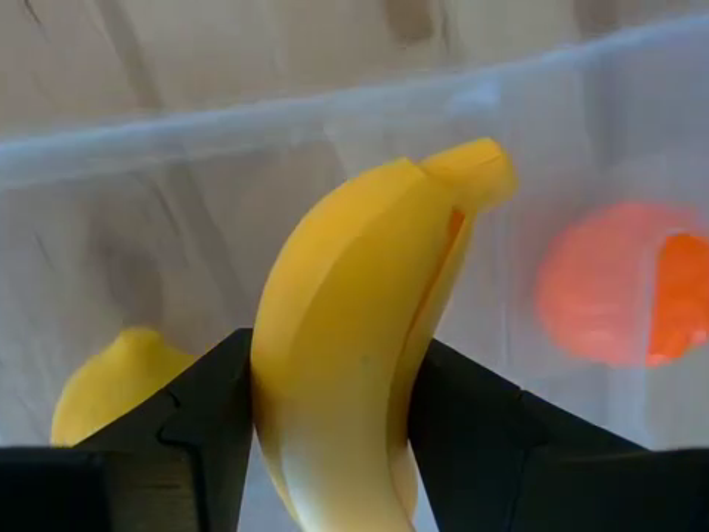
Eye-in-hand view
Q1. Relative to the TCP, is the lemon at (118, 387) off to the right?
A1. no

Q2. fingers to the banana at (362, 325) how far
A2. 0.032 metres.

